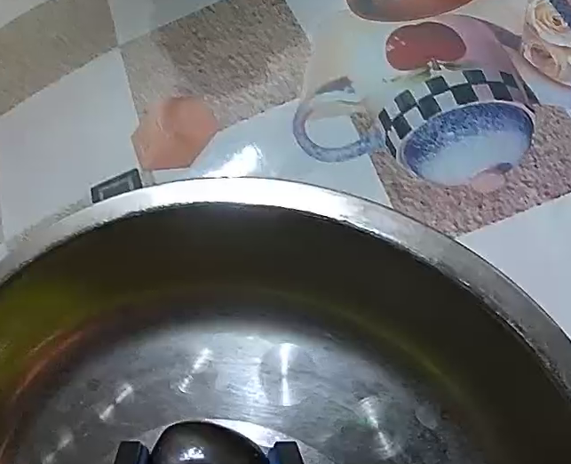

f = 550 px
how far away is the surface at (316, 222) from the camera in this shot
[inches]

5.1 inches.

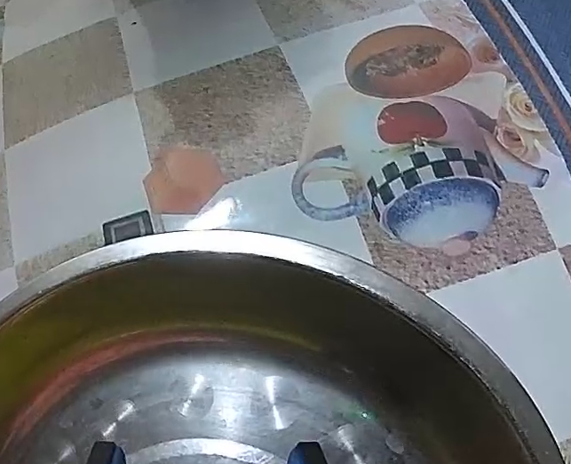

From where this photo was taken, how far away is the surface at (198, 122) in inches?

8.5 inches.

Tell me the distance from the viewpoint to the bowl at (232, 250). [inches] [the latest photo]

6.3 inches.

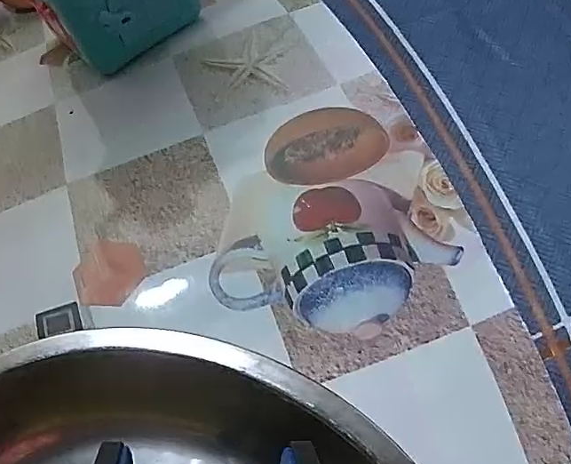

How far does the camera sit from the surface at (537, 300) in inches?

7.5 inches.

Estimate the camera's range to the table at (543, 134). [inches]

9.0 inches.

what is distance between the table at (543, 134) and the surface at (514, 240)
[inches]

2.4 inches.

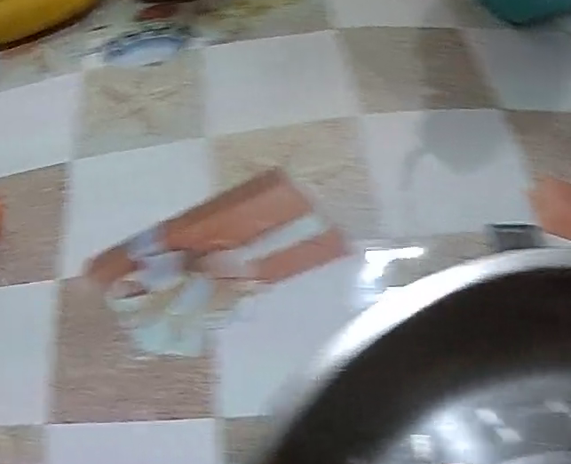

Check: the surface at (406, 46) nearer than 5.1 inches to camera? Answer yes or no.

No.

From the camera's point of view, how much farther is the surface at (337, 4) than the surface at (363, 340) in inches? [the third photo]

3.5 inches.

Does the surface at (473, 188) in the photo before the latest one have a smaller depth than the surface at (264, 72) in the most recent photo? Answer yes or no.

Yes.

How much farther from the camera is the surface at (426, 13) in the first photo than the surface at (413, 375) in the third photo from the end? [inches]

1.0 inches.

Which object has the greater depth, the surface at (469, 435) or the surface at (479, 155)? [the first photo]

The surface at (479, 155).

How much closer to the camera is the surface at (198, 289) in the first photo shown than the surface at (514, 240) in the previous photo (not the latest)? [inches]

1.9 inches.

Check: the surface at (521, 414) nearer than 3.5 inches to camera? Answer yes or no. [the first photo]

No.

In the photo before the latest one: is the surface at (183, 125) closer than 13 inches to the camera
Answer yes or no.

Yes.

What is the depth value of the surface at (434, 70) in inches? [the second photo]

8.4 inches.

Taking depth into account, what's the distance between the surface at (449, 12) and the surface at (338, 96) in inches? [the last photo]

3.7 inches.

